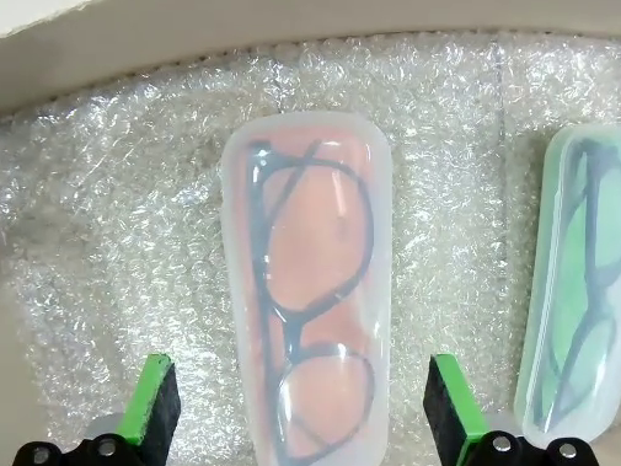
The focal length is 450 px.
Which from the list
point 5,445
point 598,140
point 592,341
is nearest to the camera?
point 5,445

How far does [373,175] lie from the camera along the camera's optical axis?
174mm

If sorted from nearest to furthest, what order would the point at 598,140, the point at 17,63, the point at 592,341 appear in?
the point at 17,63 → the point at 598,140 → the point at 592,341

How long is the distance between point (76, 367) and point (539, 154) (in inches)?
9.10

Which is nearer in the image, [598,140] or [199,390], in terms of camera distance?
[598,140]

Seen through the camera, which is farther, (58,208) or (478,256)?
(478,256)

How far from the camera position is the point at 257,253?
180mm

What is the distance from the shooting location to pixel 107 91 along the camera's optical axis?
154 millimetres

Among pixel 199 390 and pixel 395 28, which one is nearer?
pixel 395 28

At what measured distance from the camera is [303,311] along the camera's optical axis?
0.188 metres

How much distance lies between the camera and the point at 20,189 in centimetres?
16.1

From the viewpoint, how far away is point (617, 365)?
0.189m

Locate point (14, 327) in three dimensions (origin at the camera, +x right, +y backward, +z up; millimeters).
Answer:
(-127, -157, -38)

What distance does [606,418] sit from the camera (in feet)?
0.649

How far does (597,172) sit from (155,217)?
185 millimetres

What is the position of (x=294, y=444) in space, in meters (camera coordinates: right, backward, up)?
(-0.009, -0.206, -0.106)

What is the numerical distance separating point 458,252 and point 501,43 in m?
0.091

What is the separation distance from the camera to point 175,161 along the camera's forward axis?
0.167 meters

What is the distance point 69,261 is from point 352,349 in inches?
5.16

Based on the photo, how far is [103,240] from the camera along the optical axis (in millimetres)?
172

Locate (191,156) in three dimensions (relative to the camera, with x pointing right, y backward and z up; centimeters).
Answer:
(-4.6, -16.7, 3.0)

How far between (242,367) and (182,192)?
0.082m

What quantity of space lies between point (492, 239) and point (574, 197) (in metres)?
0.041
